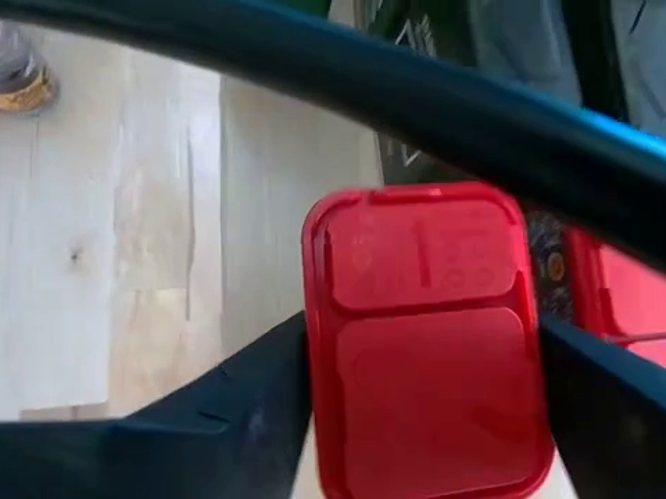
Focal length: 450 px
Along the camera's viewing axis, the spot at [450, 228] is 9 centimeters out.
Measured from the camera, the spot at [379, 330] is 8 centimeters away.
Between the spot at [347, 368] and the spot at [430, 180], the one more in the foreground is the spot at [347, 368].
The spot at [167, 458] lies at a distance from the spot at [450, 228] of about 6 centimeters.
The scene depth at the spot at [167, 458] is 4 centimeters.
